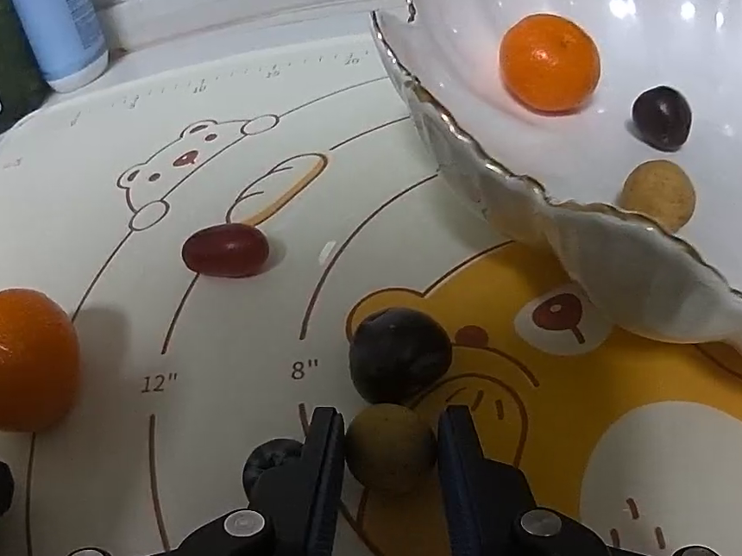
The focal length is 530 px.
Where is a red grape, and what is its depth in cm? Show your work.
Pixel: (226, 249)
Endpoints: (225, 223), (225, 278)
Apparent size = 278 - 223 = 55 px
Physical size: about 2.0 cm
Distance = focal length * physical size / apparent size = 530 * 2.0 / 55 = 19.3 cm
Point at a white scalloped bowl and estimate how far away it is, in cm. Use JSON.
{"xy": [710, 293], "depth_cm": 8.7}
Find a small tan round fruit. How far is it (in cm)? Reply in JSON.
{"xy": [390, 449], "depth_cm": 11.9}
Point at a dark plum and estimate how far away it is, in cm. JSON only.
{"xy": [400, 353], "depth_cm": 13.9}
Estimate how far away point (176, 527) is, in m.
0.129
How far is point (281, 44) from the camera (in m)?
0.344
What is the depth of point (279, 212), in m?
0.215
